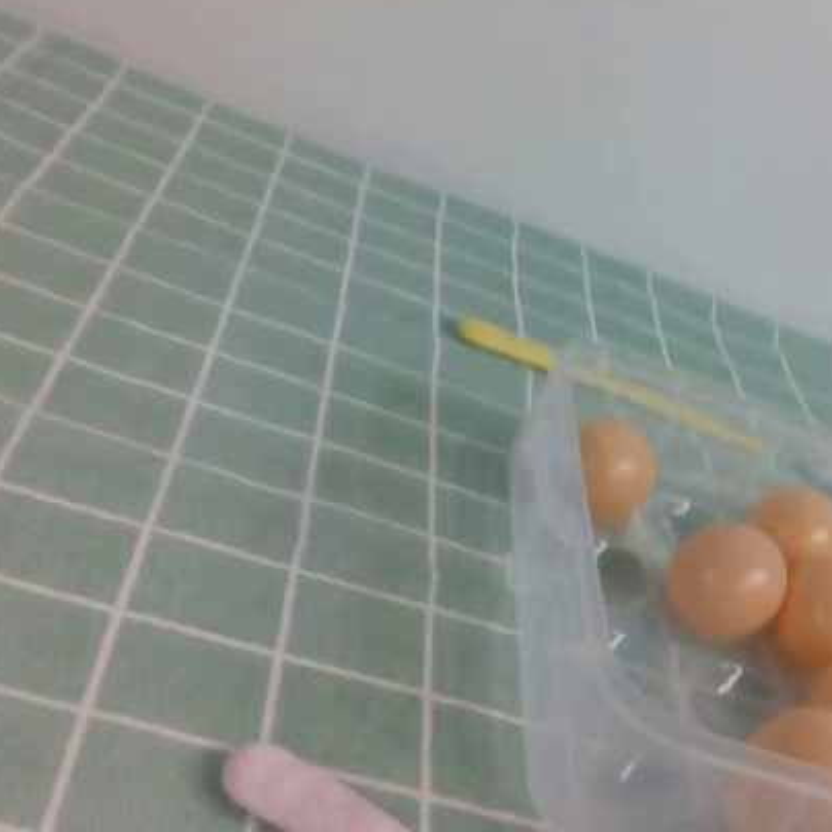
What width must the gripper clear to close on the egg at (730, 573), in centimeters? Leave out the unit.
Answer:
4.6
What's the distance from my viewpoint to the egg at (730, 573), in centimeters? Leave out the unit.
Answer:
47.9
